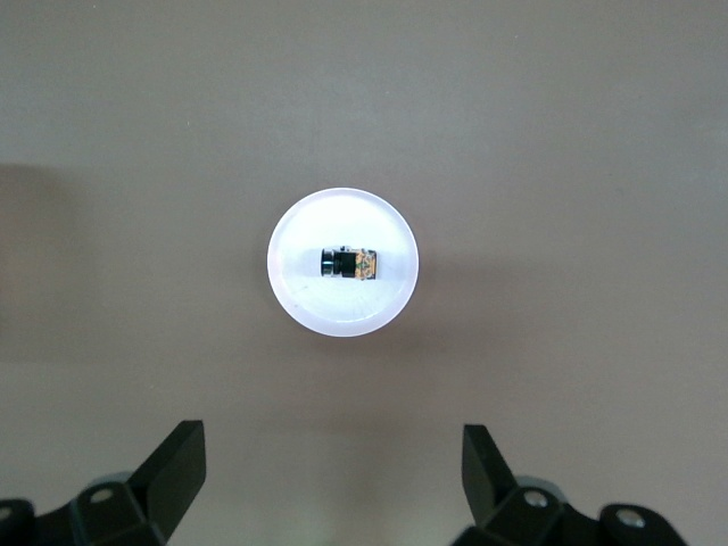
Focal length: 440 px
farther from viewpoint pixel (398, 452) vs the switch @ (349, 264) = pixel (398, 452)
depth to pixel (247, 229) = 21.8 inches
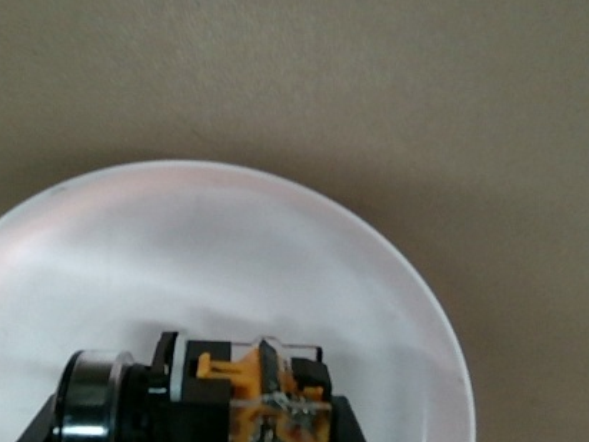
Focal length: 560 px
farther from viewpoint the boxy orange switch @ (243, 425) vs pixel (72, 188) = pixel (72, 188)
depth to pixel (30, 331) = 7.2 inches
